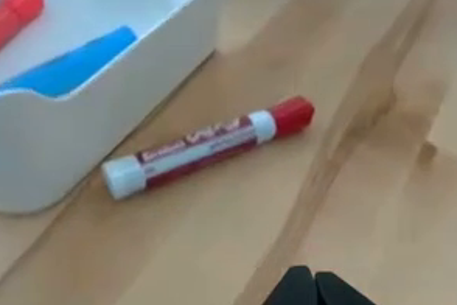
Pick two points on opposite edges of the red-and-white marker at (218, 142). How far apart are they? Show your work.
Actual size ≈ 11.9 cm
Opposite edges: (105, 184), (313, 108)
Size in the image = √((313 − 105)² + (184 − 108)²) = 221 px
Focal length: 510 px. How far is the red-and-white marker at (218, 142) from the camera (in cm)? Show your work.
Depth = focal length × actual size / size in the image = 510 × 11.9 / 221 = 27.5 cm
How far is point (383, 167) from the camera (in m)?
0.283
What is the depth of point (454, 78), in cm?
33.6
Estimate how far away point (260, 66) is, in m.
0.322
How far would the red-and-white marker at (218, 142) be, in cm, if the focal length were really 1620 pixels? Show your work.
Depth = focal length × actual size / size in the image = 1620 × 11.9 / 221 = 87.2 cm
